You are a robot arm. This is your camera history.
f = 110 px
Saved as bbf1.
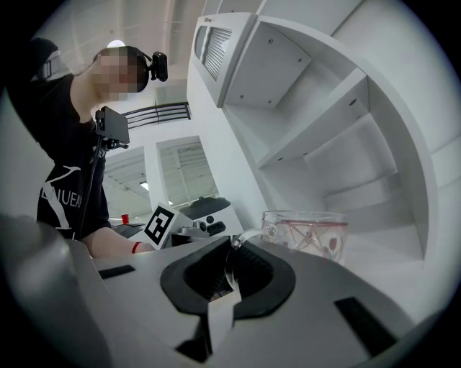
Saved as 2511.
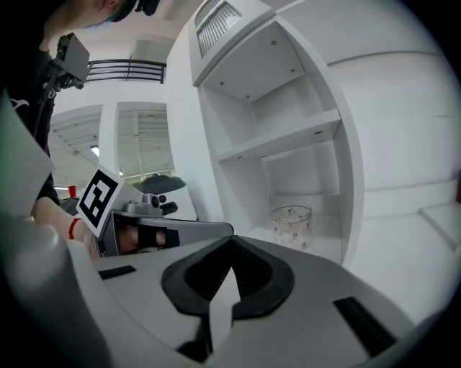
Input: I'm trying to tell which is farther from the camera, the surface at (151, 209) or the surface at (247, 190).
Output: The surface at (247, 190)
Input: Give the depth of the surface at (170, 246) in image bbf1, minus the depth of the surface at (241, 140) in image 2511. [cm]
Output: -23.4 cm
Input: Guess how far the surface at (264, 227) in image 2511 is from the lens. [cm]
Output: Roughly 34.2 cm
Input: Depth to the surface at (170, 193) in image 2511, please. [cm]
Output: Roughly 70.9 cm
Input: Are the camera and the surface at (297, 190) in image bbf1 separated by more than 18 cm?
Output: Yes
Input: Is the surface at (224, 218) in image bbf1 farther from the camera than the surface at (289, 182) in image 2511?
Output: Yes
